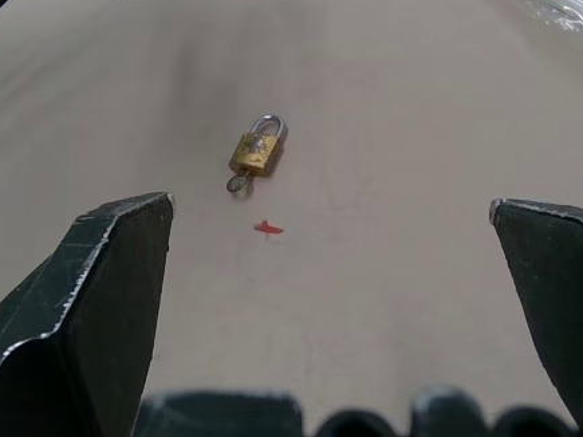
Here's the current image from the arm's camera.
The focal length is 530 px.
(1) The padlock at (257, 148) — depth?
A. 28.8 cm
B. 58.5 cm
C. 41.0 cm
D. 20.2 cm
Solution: A
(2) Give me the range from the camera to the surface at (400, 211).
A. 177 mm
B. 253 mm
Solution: B
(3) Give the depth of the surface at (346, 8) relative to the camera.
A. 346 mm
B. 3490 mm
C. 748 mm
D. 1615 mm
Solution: A
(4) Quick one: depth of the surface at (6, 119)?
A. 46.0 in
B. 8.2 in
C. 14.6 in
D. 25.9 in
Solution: C
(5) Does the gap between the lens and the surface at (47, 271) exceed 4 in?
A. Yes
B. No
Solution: B
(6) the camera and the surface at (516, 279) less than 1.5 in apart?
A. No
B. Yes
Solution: A
